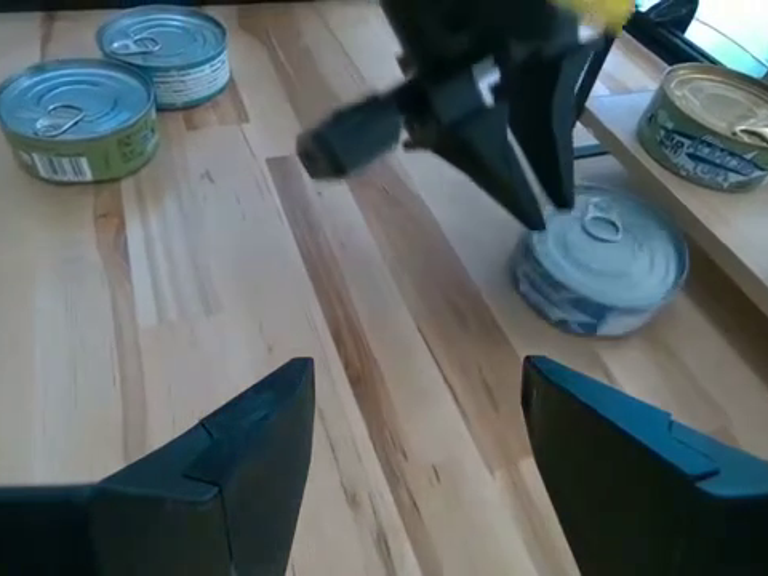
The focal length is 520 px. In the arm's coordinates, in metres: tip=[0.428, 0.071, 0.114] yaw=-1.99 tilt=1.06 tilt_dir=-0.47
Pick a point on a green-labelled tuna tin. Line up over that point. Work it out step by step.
Green-labelled tuna tin: pixel (72, 109)
Spot straight below the gripper: (375, 537)
Offset right in the image ≈ -0.179 m
Offset up in the image ≈ 0.212 m
Image right, in the arm's axes = (cos(yaw), sin(yaw)) = (cos(-1.99), sin(-1.99)) = (-0.407, -0.913)
Image up, in the arm's axes = (-sin(yaw), cos(yaw)) = (0.913, -0.407)
Move = offset right × image right + offset up × image up = -0.179 × (-0.407, -0.913) + 0.212 × (0.913, -0.407) = (0.266, 0.077) m
Target = tip + move = (0.428, 0.071) + (0.266, 0.077) = (0.694, 0.148) m
Distance to move = √(0.266² + 0.077²) = 0.277 m
Lined up before moving (within 0.02 m)? 0.277 ≥ 0.02, so no
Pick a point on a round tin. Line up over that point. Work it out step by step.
Round tin: pixel (165, 39)
Spot straight below the gripper: (375, 537)
Offset right in the image ≈ -0.150 m
Offset up in the image ≈ 0.303 m
Image right, in the arm's axes = (cos(yaw), sin(yaw)) = (cos(-1.99), sin(-1.99)) = (-0.407, -0.913)
Image up, in the arm's axes = (-sin(yaw), cos(yaw)) = (0.913, -0.407)
Move = offset right × image right + offset up × image up = -0.150 × (-0.407, -0.913) + 0.303 × (0.913, -0.407) = (0.338, 0.014) m
Target = tip + move = (0.428, 0.071) + (0.338, 0.014) = (0.766, 0.085) m
Distance to move = √(0.338² + 0.014²) = 0.338 m
Lined up before moving (within 0.02 m)? 0.338 ≥ 0.02, so no
